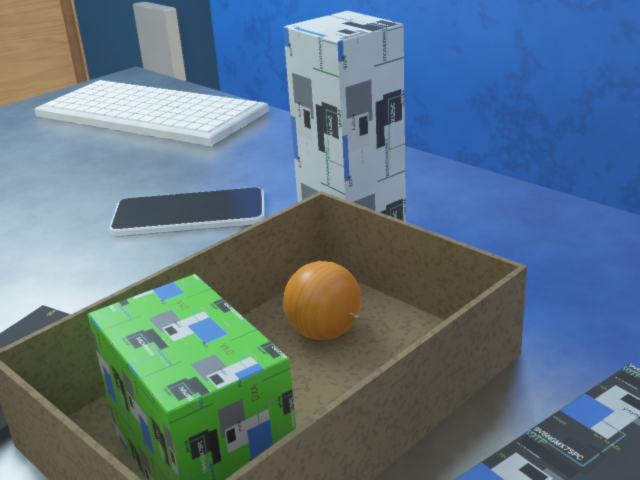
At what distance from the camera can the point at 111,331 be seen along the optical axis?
478 mm

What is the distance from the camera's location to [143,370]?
1.453 ft

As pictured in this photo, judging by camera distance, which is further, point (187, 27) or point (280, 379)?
point (187, 27)

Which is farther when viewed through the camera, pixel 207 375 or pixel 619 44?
pixel 619 44

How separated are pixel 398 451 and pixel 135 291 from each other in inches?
8.38

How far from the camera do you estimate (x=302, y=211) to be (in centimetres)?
67.5

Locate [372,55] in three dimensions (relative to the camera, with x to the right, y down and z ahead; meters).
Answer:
(0.043, -0.150, 0.662)

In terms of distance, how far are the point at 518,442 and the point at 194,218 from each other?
1.382 ft

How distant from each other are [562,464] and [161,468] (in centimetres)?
23.4

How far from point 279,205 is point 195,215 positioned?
0.088m

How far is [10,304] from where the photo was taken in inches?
27.70

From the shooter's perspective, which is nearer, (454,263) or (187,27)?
(454,263)

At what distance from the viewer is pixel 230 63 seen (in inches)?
56.13

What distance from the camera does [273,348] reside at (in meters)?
0.453

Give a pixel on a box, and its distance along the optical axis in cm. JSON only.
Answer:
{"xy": [191, 382], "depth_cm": 43.1}

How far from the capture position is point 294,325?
60.7cm

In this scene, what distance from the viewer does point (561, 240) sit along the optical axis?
74.3 centimetres

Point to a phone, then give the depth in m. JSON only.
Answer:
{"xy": [188, 212], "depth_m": 0.822}

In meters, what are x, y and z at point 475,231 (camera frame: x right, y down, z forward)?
(0.146, -0.008, 0.767)
